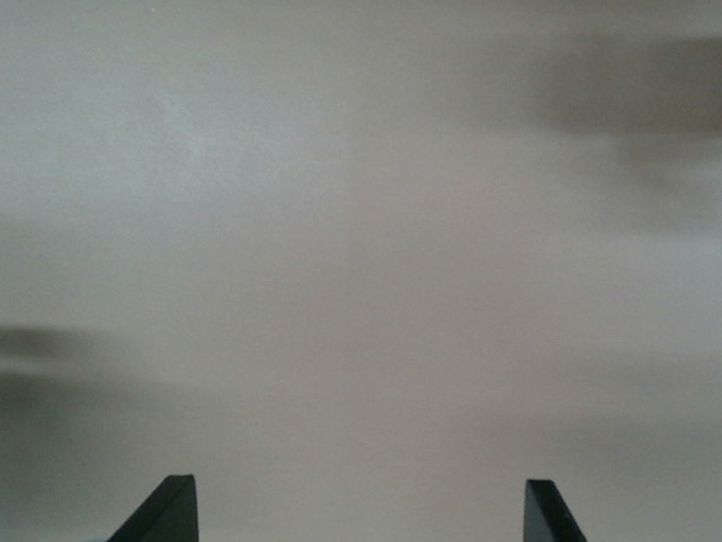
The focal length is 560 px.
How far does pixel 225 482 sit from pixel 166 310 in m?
0.20

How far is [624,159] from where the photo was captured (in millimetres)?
553

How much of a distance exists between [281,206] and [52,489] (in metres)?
0.42

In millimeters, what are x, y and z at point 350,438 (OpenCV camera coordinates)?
(-11, 185, 610)

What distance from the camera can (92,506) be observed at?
65.0 cm

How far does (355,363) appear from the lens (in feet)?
1.98

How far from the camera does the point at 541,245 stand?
0.57 m

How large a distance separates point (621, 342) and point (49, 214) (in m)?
0.63

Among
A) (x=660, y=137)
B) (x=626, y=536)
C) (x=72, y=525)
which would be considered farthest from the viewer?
(x=72, y=525)

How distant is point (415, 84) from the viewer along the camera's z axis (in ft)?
1.87

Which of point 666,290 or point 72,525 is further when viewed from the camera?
point 72,525

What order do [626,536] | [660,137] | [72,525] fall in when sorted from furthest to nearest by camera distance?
[72,525] → [626,536] → [660,137]

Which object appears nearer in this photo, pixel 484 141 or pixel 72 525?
pixel 484 141

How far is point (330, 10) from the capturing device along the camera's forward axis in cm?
57.2

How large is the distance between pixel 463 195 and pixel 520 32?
171 millimetres

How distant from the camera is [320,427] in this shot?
0.61 metres

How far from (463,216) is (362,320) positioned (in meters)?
0.15

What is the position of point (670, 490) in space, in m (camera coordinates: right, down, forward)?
(0.339, 0.241, 0.576)

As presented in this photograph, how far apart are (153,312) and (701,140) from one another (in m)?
0.60

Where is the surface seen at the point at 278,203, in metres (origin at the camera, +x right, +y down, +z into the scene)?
(-0.085, -0.070, 0.596)

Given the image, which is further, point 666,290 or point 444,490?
point 444,490

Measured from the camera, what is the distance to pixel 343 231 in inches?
23.26

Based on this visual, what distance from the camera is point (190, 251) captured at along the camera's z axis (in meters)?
0.61
